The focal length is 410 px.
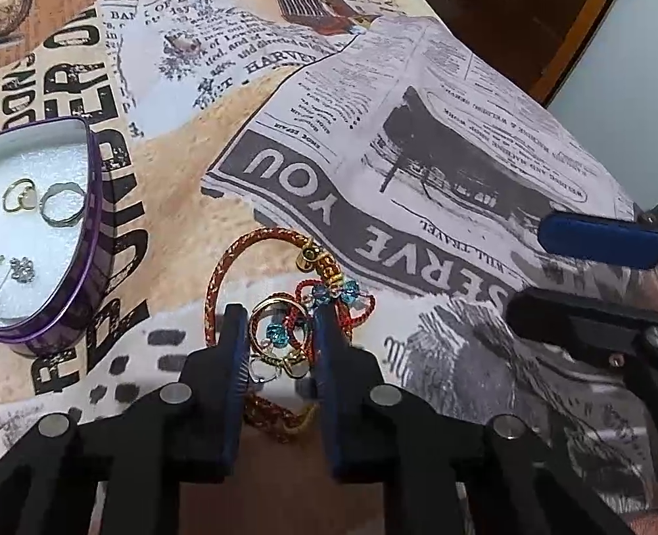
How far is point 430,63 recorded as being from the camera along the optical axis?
0.903ft

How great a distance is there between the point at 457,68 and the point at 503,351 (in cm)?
24.3

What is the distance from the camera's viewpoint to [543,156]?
25.4 cm

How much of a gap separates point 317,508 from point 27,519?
0.075 metres

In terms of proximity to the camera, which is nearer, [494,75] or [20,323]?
[20,323]

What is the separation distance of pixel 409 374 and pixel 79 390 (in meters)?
0.120

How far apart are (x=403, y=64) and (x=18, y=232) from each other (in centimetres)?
24.9

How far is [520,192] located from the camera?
22.0 centimetres

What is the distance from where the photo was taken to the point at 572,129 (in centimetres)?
105.5

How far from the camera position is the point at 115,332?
0.128 metres

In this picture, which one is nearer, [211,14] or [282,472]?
[282,472]

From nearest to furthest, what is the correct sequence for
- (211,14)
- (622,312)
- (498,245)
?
1. (622,312)
2. (498,245)
3. (211,14)

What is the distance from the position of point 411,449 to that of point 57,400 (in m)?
0.134

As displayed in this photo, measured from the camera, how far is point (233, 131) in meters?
0.170

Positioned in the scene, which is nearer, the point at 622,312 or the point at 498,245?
the point at 622,312

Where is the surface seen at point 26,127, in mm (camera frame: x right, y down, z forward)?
(-138, -61, 138)

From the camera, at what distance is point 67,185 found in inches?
5.59

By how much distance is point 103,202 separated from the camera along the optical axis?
151 mm

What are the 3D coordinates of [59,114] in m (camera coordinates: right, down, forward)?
(-0.146, -0.080, 0.172)

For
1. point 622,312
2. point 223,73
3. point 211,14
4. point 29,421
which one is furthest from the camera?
point 211,14

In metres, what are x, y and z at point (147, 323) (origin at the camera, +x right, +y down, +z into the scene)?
(-0.059, 0.019, 0.122)

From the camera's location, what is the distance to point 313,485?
0.335 feet

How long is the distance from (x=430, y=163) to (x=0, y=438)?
242 millimetres
